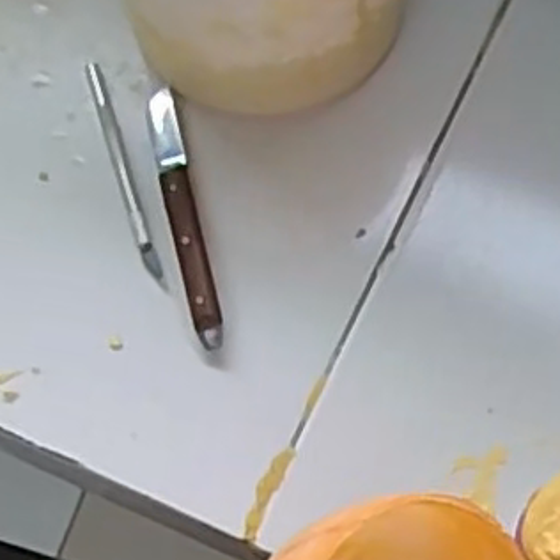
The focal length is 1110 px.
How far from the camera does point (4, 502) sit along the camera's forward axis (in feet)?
4.800

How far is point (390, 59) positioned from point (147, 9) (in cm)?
14.1

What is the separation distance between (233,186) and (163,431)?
0.134 metres

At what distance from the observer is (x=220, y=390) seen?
543mm

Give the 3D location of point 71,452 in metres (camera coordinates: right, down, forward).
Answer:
(-0.098, 0.082, 0.536)

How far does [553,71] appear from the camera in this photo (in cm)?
59.8

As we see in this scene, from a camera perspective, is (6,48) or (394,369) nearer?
(394,369)

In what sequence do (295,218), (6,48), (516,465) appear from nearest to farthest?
1. (516,465)
2. (295,218)
3. (6,48)

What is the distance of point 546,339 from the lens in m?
0.543

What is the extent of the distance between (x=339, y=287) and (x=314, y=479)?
9.9cm

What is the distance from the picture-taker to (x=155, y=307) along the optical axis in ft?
1.844

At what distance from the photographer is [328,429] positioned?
1.746ft

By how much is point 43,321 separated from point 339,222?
158 millimetres

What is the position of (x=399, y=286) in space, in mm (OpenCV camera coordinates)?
(61, 3, 559)

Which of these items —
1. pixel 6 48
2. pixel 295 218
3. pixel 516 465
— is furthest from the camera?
pixel 6 48

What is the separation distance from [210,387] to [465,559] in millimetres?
169

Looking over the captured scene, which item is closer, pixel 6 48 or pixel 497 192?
pixel 497 192

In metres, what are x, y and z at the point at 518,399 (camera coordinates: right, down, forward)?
(0.116, 0.058, 0.532)

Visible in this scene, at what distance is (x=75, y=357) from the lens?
0.563 metres

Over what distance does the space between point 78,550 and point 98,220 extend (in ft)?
2.854

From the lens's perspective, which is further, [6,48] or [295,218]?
[6,48]

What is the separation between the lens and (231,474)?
0.526 meters

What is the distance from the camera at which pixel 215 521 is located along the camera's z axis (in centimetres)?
51.9
